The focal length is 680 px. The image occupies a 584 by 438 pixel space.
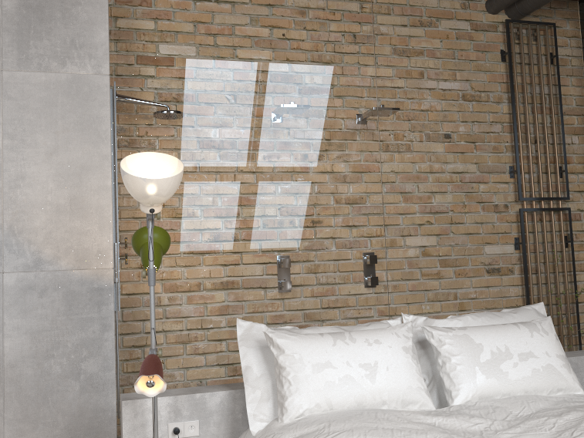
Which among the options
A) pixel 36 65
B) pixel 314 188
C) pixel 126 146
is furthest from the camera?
pixel 36 65

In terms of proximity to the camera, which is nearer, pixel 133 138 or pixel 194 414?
pixel 194 414

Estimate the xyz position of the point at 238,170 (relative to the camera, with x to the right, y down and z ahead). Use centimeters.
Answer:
(-27, -25, 354)

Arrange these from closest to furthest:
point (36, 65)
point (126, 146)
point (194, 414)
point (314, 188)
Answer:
1. point (194, 414)
2. point (126, 146)
3. point (314, 188)
4. point (36, 65)

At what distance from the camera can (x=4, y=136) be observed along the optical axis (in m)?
3.84

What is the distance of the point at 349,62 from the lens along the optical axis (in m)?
3.76

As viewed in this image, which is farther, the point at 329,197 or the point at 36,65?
the point at 36,65

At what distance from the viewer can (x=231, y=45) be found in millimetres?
3584

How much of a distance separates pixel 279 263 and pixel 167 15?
139cm

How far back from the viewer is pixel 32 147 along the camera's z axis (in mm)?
3869

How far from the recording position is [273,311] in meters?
3.52

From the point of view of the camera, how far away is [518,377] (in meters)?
3.15

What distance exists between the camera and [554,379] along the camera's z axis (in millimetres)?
3201

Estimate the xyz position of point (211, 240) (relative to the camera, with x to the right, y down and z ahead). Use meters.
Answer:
(-0.40, 0.11, 3.46)

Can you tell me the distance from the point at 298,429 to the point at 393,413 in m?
0.39

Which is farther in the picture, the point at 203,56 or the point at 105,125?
the point at 105,125

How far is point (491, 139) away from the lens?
13.0 feet

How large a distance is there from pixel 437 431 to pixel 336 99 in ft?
6.11

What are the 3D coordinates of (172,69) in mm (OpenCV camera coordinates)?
(-607, -759, 3486)

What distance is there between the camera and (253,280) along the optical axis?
11.5 feet

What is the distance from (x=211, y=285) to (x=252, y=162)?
0.67m

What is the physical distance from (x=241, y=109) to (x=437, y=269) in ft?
4.56

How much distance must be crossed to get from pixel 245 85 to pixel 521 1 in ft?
6.03
